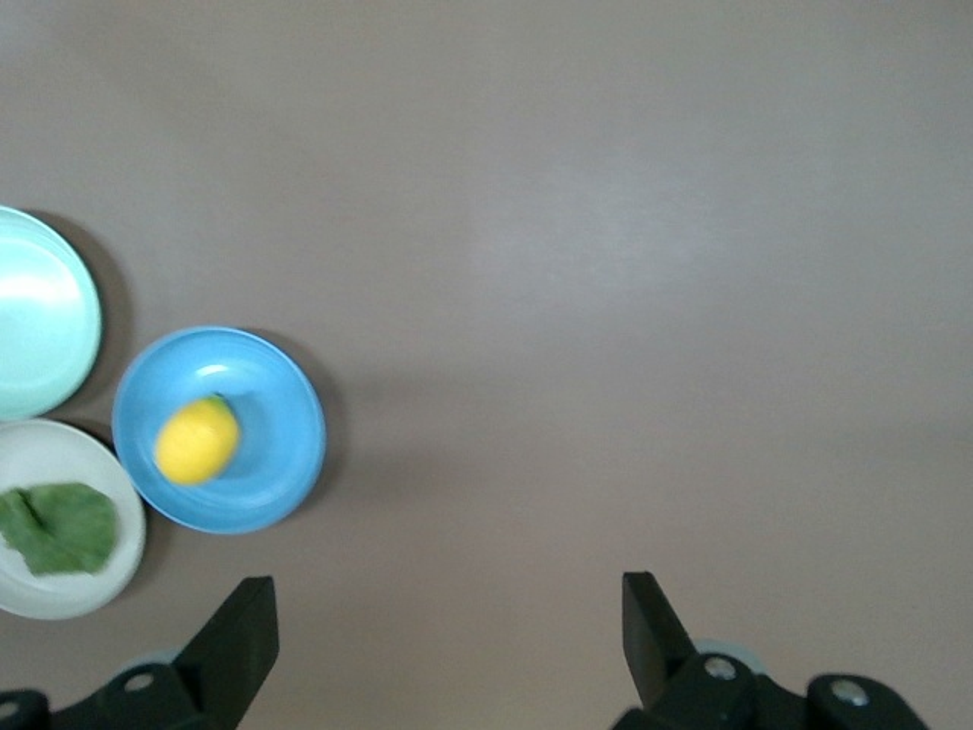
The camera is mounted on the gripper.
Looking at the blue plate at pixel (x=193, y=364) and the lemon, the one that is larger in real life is the blue plate.
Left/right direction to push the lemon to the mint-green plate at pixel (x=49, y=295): left.
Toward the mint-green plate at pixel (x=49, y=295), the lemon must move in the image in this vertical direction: up.
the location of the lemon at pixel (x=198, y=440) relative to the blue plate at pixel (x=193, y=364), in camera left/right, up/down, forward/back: 3.1 cm right, 6.6 cm down and 5.4 cm back
